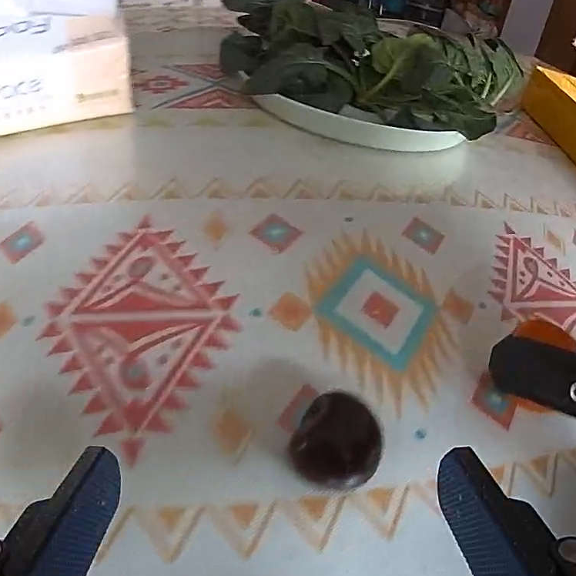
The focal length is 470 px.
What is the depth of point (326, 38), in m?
0.242
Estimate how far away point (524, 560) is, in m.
0.067
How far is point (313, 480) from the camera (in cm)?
12.4
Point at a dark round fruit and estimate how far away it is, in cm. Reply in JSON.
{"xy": [339, 438], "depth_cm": 12.4}
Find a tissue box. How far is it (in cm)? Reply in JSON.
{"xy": [31, 73], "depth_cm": 21.0}
